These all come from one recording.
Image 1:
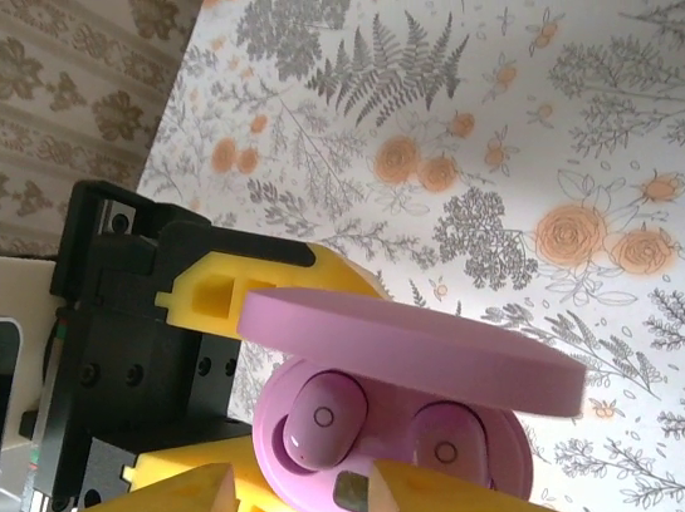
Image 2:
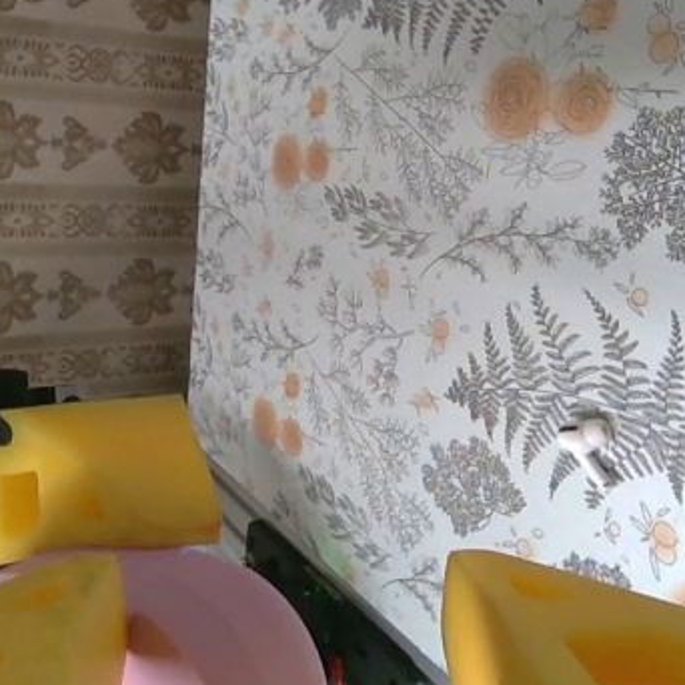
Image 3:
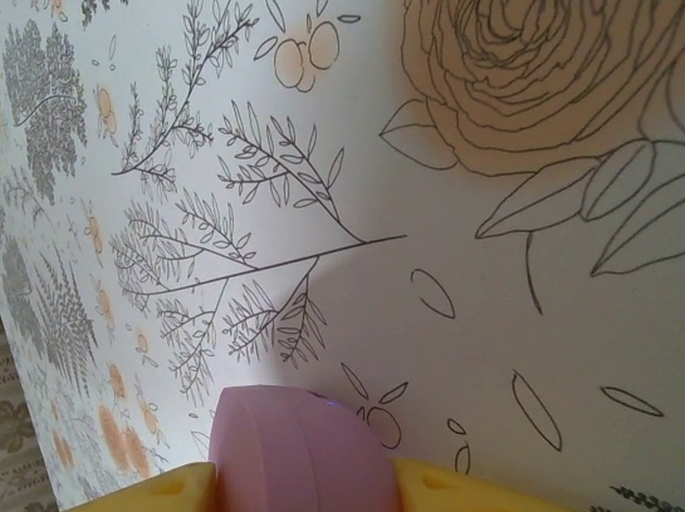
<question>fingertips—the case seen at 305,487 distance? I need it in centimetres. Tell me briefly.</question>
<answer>approx 1.7 centimeters</answer>
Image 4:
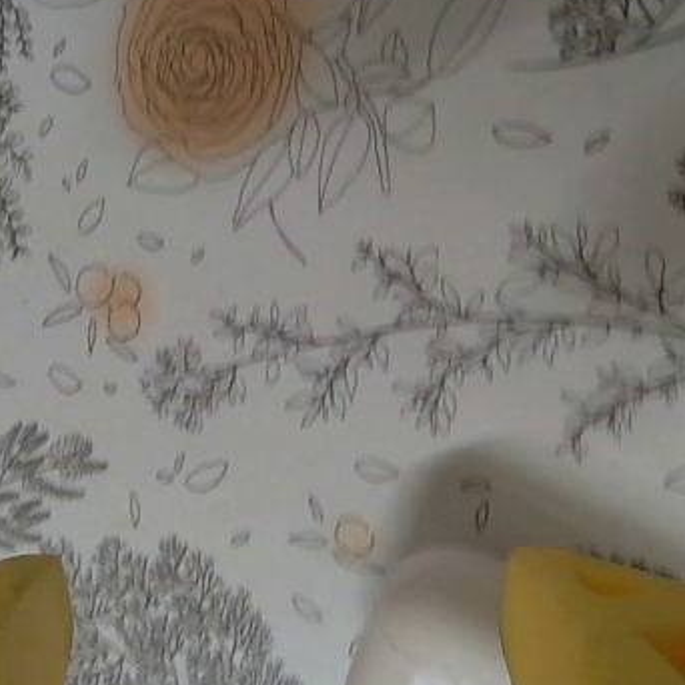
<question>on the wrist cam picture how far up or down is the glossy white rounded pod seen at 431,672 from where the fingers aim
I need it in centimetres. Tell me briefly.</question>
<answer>Moving 3.1 centimeters down aligns it.</answer>
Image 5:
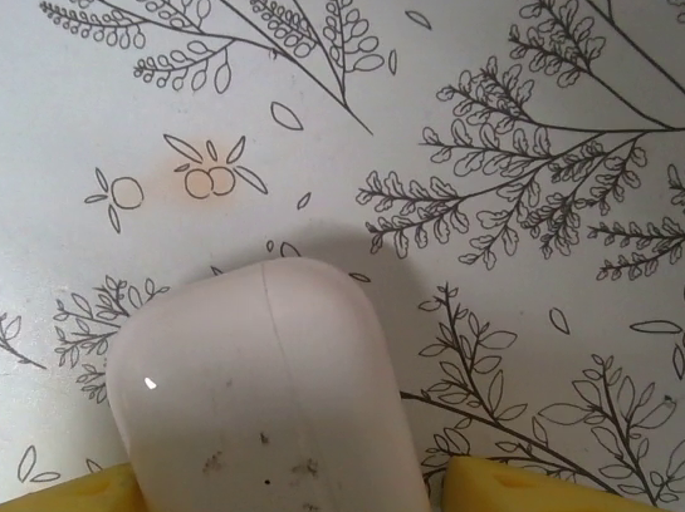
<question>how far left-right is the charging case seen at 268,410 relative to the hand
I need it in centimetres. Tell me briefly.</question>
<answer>Something like 0.6 centimeters left.</answer>
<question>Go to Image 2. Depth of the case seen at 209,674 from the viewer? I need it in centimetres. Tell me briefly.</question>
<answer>It's roughly 9.3 centimeters from the lens.</answer>
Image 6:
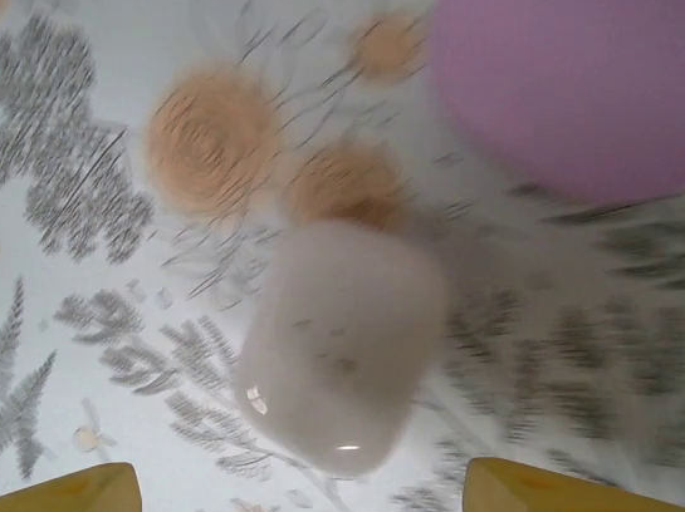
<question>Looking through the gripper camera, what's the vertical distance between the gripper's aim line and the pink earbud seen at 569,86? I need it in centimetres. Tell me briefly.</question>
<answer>Should be 6.9 centimeters up.</answer>
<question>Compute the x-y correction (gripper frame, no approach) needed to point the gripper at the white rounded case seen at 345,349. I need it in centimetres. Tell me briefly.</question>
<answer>Shift it 1.0 centimeters right and 1.3 centimeters up.</answer>
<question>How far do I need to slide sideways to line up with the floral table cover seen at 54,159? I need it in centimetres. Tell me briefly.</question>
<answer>7.8 centimeters left, more or less.</answer>
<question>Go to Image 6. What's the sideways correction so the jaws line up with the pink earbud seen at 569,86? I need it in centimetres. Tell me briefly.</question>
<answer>That's 4.9 centimeters right.</answer>
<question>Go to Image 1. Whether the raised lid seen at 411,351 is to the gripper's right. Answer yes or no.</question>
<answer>yes</answer>
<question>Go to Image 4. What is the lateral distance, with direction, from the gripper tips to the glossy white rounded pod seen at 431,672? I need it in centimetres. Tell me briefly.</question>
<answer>2.2 centimeters right, more or less.</answer>
